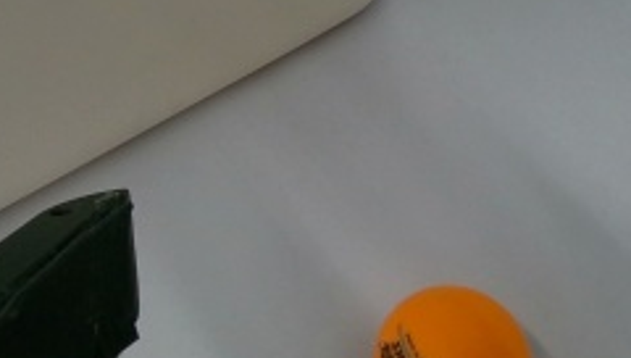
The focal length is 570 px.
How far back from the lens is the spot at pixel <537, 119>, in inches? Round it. 8 inches
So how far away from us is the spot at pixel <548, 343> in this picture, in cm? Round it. 17 centimetres
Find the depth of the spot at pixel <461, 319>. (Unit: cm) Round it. 14 centimetres
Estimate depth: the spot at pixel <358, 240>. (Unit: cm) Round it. 19 centimetres
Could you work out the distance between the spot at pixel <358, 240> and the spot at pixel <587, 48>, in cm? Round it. 13 centimetres
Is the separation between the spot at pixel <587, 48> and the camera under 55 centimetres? yep
